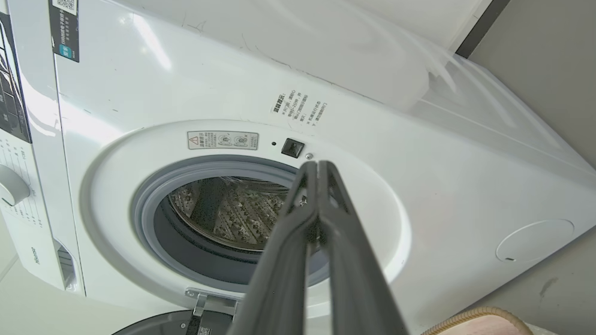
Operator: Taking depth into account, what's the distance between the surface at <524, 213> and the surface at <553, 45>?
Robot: Roughly 0.439 m.
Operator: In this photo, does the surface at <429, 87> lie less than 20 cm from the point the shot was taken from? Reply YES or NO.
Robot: NO.
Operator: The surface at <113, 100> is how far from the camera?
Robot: Roughly 0.296 m from the viewpoint.
